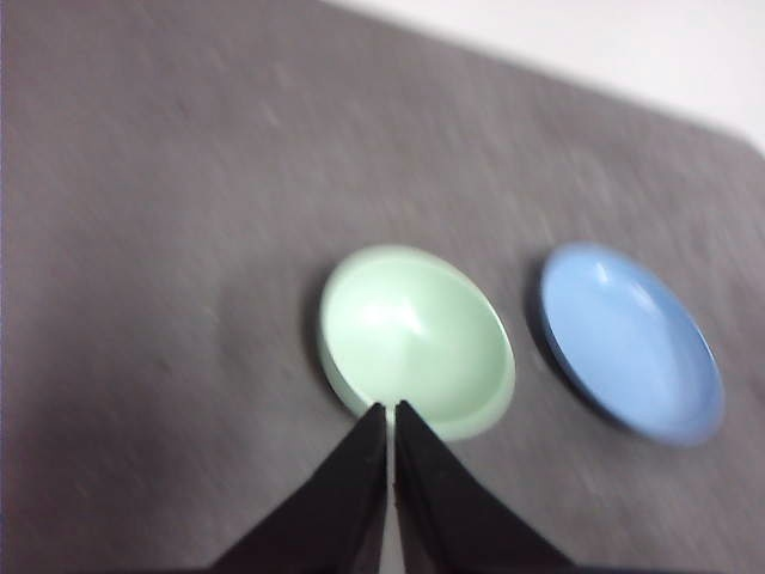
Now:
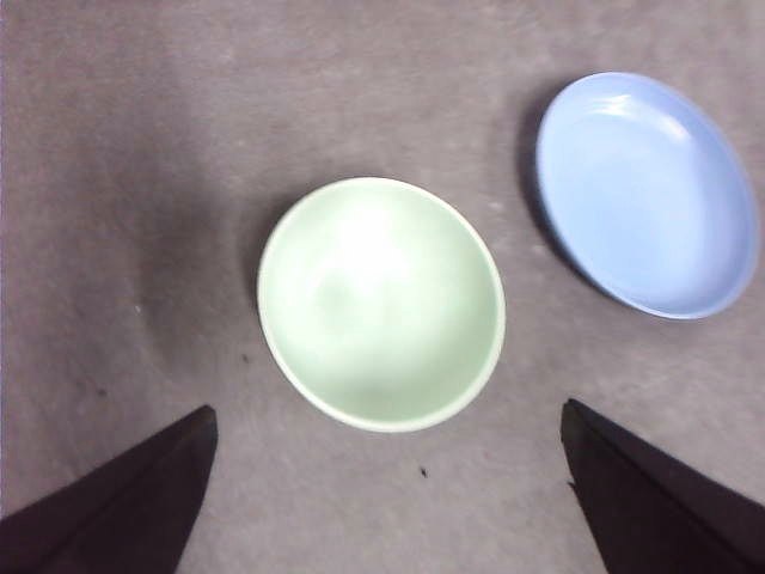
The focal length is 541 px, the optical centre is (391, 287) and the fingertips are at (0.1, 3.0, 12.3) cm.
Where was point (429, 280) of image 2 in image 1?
[450, 347]
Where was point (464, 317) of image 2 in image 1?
[477, 375]
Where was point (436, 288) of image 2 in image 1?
[456, 354]
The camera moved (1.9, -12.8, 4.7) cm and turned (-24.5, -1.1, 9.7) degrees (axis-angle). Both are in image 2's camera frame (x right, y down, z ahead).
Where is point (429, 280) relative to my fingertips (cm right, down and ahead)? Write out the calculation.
Same point in image 1: (450, 347)
Lens distortion: small
With the camera's turn undone = (450, 347) rotated by (24.5, 1.1, -9.7) degrees = (453, 98)
Parallax in y = 98 − 280 = -182 px
Pixels from centre = 98 − 287 = -189 px
Depth = (focal length × move down − pixels from centre × move ahead) / parallax = (541 × (-12.8) − (-189) × 4.7) / (-182) = (-6924.8 − (-888.3)) / (-182) = -6036.5 / (-182) = 33.2 cm
Right of the camera = (x − centre x) × depth / focal length = (429 − 391) × 33.2 / 541 = 2.3 cm
Down from the camera = (y − centre y) × depth / focal length = (280 − 287) × 33.2 / 541 = -0.4 cm
From the fingertips = (right, down, depth) − fingertips = (2.3, -0.4, 33.2) − (0.1, 3.0, 12.3) = (2.2, -3.4, 20.9) cm
Between the fingers? no
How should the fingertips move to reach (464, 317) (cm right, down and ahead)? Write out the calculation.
Same point in image 1: (477, 375)
Lens distortion: small
With the camera's turn undone = (477, 375) rotated by (24.5, 1.1, -9.7) degrees = (484, 123)
Parallax in y = 123 − 317 = -194 px
Pixels from centre = 123 − 287 = -164 px
Depth = (focal length × move down − pixels from centre × move ahead) / parallax = (541 × (-12.8) − (-164) × 4.7) / (-194) = (-6924.8 − (-770.8)) / (-194) = -6154 / (-194) = 31.7 cm
Right of the camera = (x − centre x) × depth / focal length = (464 − 391) × 31.7 / 541 = 4.3 cm
Down from the camera = (y − centre y) × depth / focal length = (317 − 287) × 31.7 / 541 = 1.8 cm
From the fingertips = (right, down, depth) − fingertips = (4.3, 1.8, 31.7) − (0.1, 3.0, 12.3) = (4.2, -1.2, 19.4) cm
Between the fingers? no
